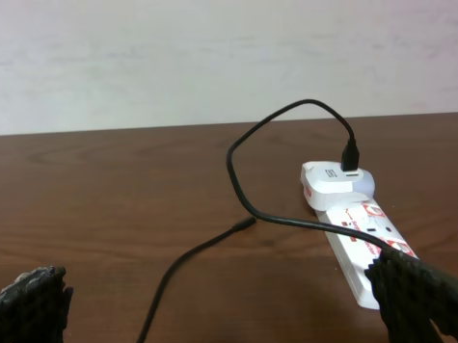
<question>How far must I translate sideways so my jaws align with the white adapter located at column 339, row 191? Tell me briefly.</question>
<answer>Around 138 millimeters to the right.</answer>
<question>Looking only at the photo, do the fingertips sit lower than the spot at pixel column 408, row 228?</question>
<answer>Yes.</answer>
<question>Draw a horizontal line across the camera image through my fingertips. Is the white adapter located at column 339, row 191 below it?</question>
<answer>No.</answer>
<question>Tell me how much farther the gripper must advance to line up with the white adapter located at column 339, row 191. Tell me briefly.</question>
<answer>219 millimeters more.</answer>
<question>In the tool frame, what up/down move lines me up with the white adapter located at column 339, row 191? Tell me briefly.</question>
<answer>Shift 83 millimeters down.</answer>
